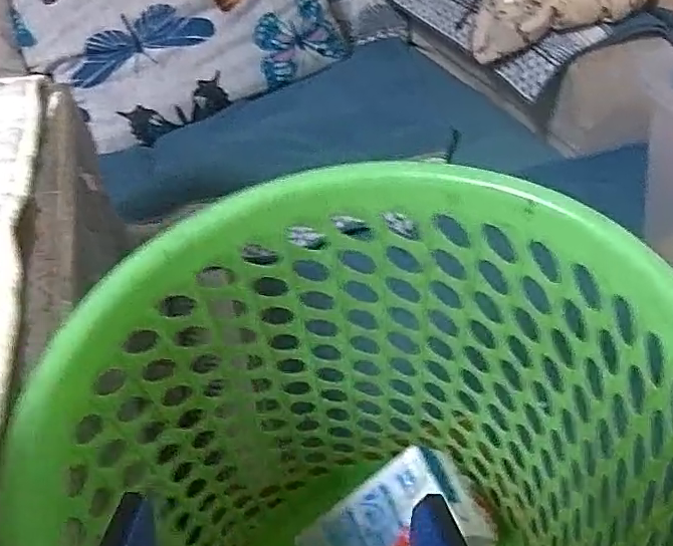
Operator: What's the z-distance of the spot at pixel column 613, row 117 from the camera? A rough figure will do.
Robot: 79 cm
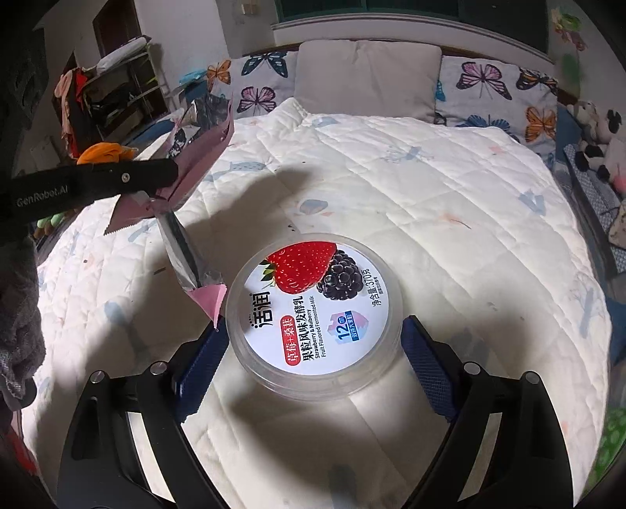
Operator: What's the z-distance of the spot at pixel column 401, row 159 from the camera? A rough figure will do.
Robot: 23 cm
